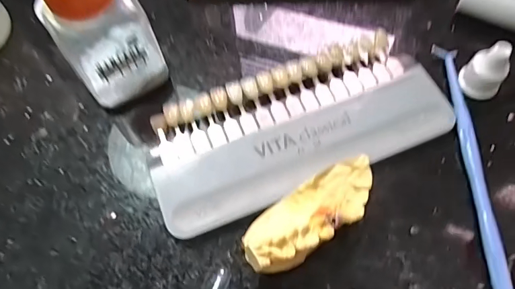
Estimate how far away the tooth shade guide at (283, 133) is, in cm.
19.3
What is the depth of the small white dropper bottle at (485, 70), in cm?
19.2
